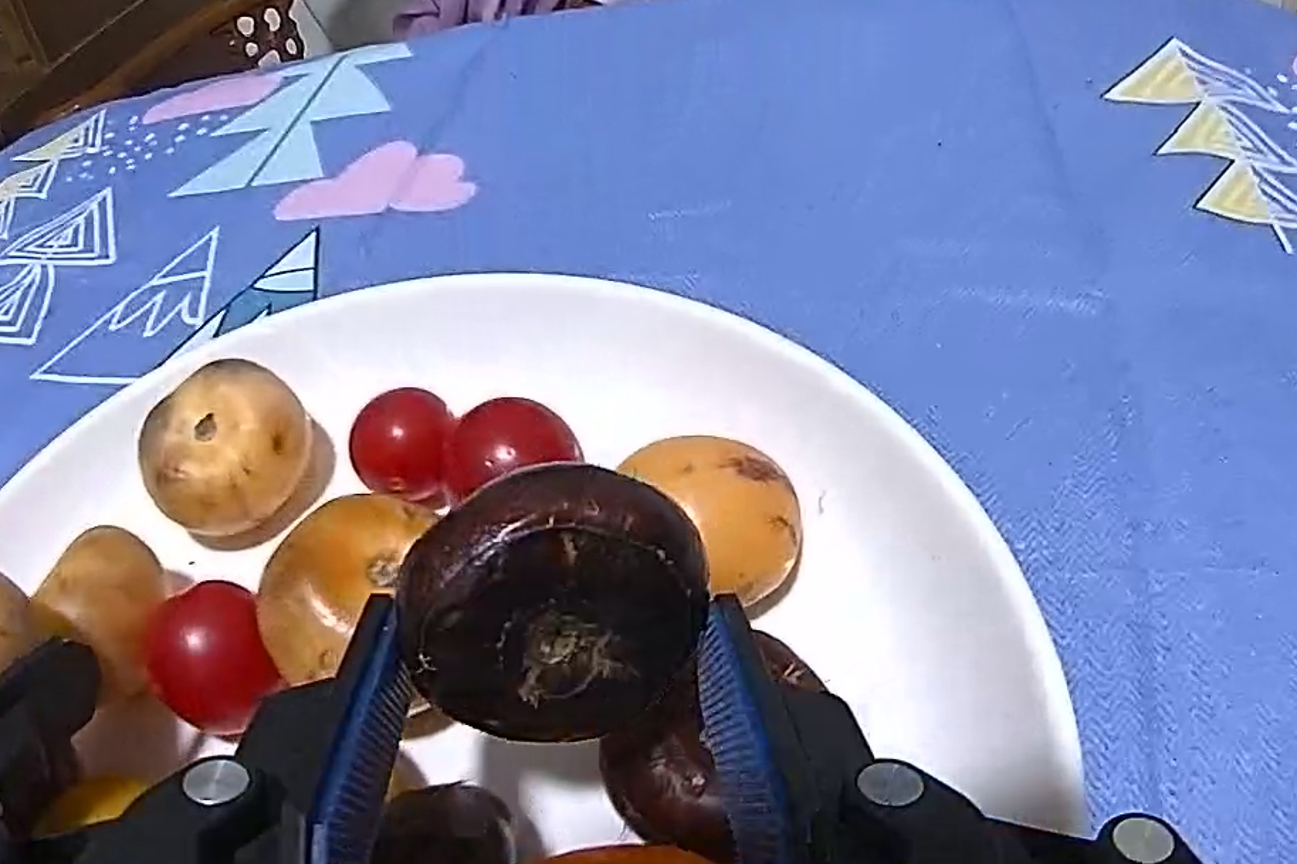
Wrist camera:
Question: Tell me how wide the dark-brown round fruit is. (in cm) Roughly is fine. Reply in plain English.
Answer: For the dark-brown round fruit, the width is 4 centimetres.

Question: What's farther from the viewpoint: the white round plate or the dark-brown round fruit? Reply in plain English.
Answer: Comparing the dark-brown round fruit and the white round plate, the more distant object is the white round plate.

